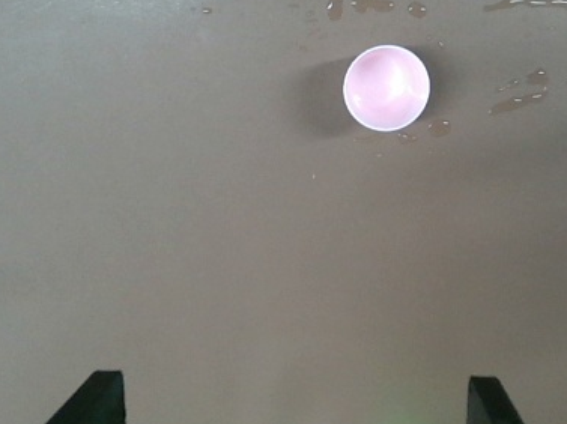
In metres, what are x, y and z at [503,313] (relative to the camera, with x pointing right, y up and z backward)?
(0.258, -0.119, -0.670)

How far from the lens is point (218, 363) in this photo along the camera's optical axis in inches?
27.97

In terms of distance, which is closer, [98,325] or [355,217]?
[355,217]

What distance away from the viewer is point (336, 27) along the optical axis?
57.8cm

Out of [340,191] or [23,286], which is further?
[23,286]

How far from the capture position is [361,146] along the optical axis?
2.020 feet

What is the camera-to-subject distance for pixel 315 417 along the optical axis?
2.391ft

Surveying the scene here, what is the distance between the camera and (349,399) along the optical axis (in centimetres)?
71.7

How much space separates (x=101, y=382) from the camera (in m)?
0.147

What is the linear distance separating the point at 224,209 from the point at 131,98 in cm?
15.2

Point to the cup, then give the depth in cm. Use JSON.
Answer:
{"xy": [387, 89], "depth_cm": 57.2}

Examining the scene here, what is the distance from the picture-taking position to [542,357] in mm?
685

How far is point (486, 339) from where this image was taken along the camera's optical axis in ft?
2.237

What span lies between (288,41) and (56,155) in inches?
10.80

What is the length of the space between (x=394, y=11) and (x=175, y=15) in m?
0.219

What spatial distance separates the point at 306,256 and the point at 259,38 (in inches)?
9.53

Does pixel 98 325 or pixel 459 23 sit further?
pixel 98 325

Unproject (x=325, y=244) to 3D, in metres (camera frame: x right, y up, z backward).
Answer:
(0.048, -0.036, -0.654)
